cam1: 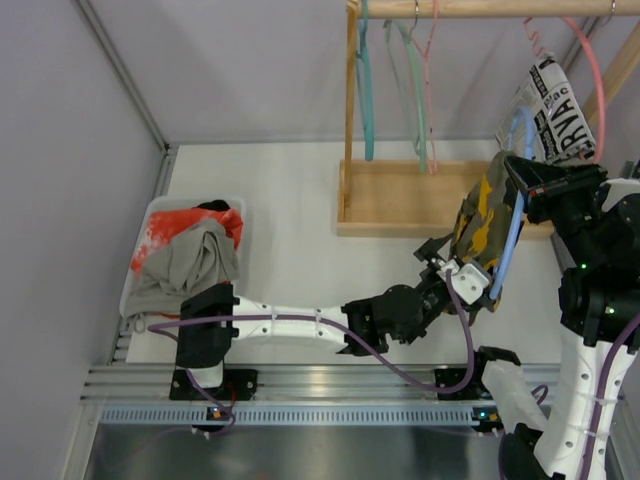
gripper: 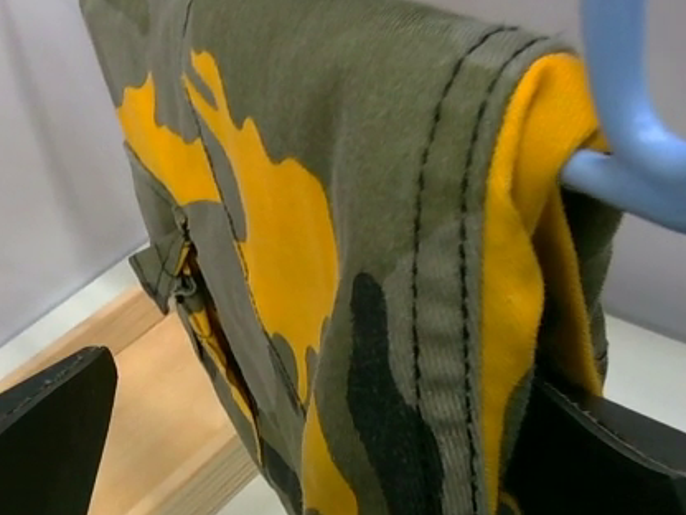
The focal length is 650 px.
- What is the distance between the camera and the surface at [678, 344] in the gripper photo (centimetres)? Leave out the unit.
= 52.9
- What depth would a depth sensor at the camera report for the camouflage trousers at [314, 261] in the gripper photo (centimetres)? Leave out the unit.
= 12.8
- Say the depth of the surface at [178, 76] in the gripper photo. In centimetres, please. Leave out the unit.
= 17.0
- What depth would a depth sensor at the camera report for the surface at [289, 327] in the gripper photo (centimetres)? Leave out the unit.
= 15.3
